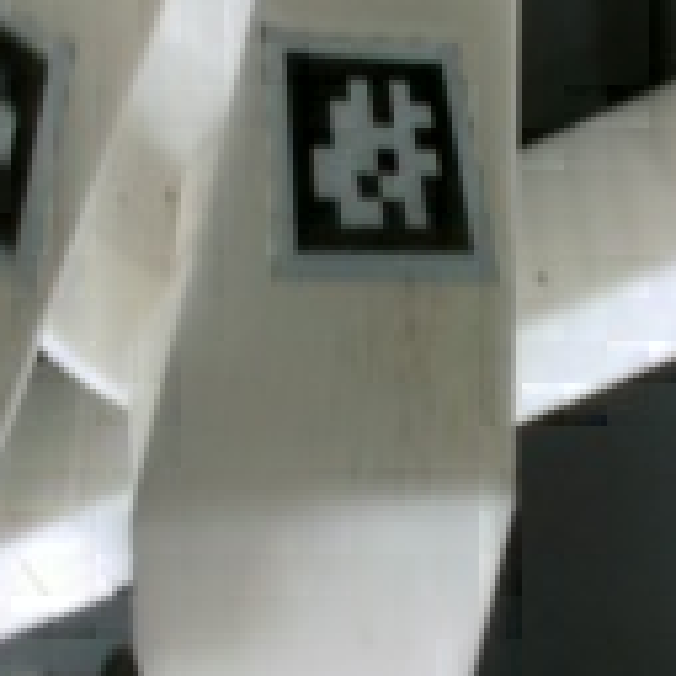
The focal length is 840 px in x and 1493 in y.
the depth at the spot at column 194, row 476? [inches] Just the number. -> 3.2
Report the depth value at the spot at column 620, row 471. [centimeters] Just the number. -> 26.5
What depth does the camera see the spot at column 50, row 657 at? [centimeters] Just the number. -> 30.1
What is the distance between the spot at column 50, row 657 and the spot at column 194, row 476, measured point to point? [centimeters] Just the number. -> 24.0
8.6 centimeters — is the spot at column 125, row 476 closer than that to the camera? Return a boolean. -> False
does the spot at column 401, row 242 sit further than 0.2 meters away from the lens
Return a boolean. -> False
